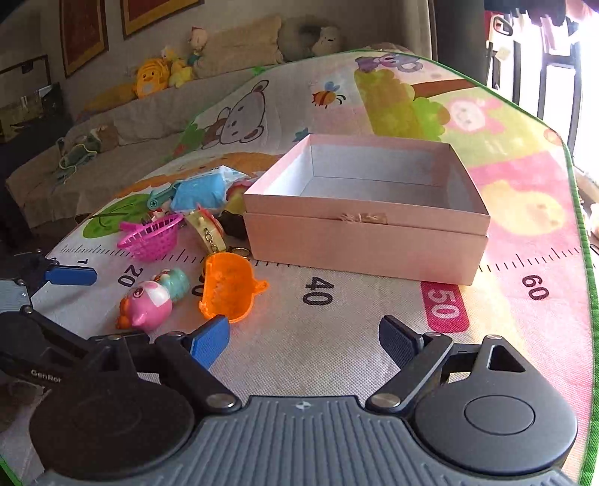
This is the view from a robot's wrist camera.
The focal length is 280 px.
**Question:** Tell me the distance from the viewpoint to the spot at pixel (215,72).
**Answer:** 115.9 centimetres

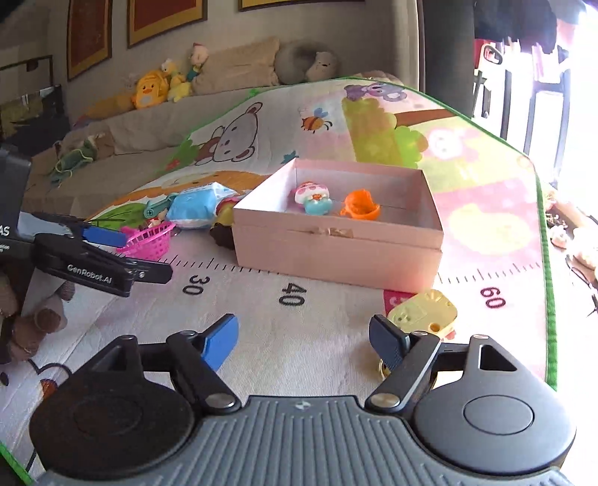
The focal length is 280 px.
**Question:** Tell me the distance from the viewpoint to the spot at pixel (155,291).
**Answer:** 26.5 centimetres

